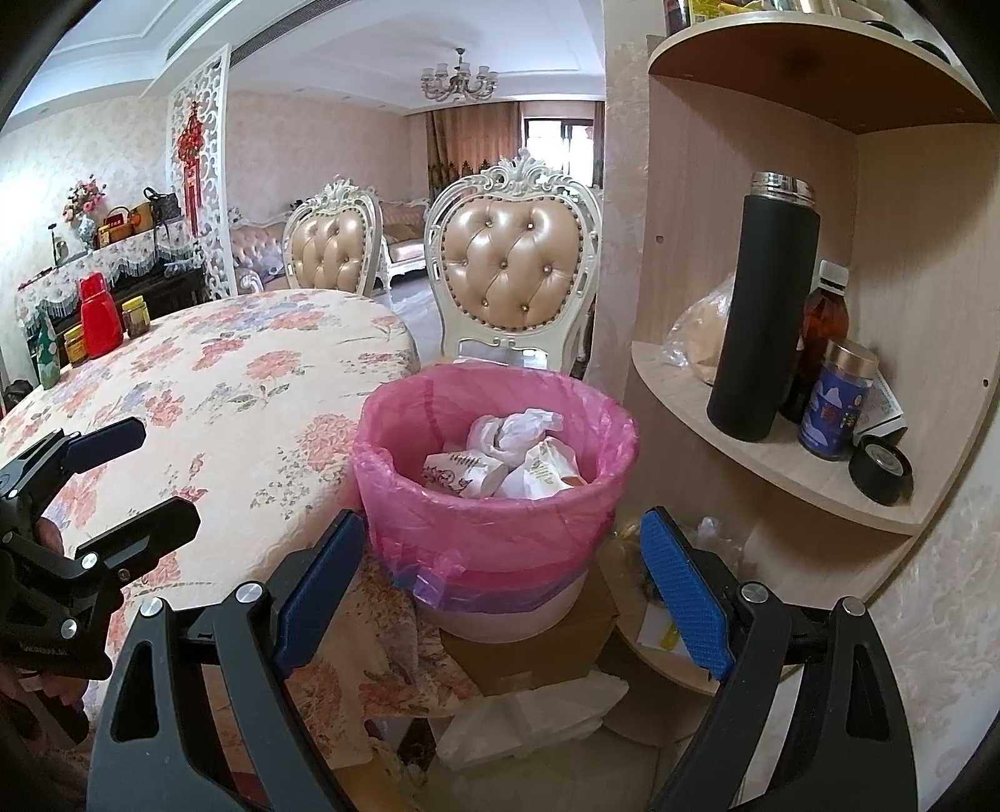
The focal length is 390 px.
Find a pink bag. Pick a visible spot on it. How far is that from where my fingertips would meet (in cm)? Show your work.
Where the fingertips would meet: at (506, 519), depth ≈ 12.9 cm
Pink bag: at (498, 556), depth ≈ 23.7 cm
Forward = object depth - fingertip depth = 23.7 - 12.9 = 10.8 cm
Right of the fingertips ≈ -0.5 cm
Down from the fingertips ≈ 5.6 cm
Total distance = sqrt(forward^2 + right^2 + down^2) = sqrt(10.8^2 + (-0.5)^2 + 5.6^2) = 12.2 cm
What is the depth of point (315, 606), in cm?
7.8
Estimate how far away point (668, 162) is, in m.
0.34
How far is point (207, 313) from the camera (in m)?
0.81
